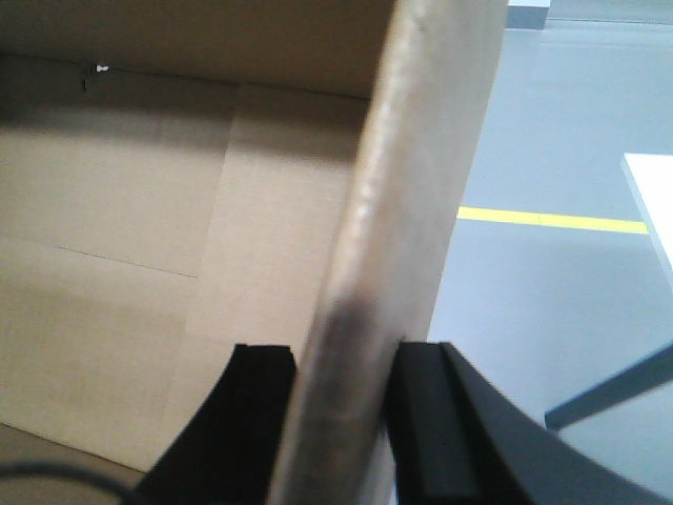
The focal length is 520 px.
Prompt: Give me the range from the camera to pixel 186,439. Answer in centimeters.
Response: ~8.3 centimeters

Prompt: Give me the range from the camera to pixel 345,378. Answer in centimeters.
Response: ~8.1 centimeters

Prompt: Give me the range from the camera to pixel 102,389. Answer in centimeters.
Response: ~34.3 centimeters

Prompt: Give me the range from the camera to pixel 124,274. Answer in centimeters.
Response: ~35.5 centimeters

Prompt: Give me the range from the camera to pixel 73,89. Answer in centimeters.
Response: ~37.4 centimeters

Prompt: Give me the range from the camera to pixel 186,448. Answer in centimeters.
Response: ~8.1 centimeters

